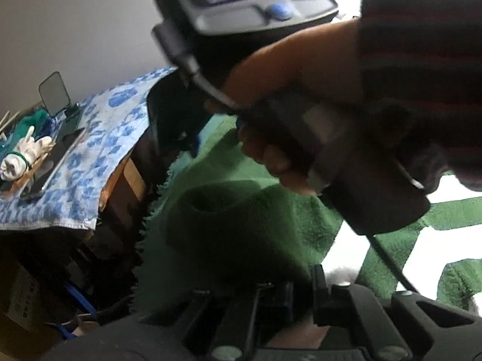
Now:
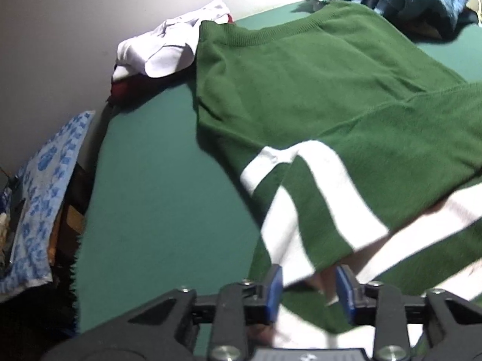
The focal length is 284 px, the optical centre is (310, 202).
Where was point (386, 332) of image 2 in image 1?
on the gripper
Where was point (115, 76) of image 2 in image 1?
hidden
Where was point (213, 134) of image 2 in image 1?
hidden
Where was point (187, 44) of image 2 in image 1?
hidden
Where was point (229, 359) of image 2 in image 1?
on the gripper
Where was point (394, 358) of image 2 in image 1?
on the gripper
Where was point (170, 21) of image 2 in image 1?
hidden
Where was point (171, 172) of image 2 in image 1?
hidden
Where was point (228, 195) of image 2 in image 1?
hidden
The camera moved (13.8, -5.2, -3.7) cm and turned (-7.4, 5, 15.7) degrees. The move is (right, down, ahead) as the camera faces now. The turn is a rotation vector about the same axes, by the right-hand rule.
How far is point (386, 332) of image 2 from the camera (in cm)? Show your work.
In image 1: it moves with the camera, so can't triangulate
Estimated depth ≈ 7.0 cm
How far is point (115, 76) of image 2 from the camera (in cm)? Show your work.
In image 1: hidden, so can't triangulate
Estimated depth ≈ 39.3 cm
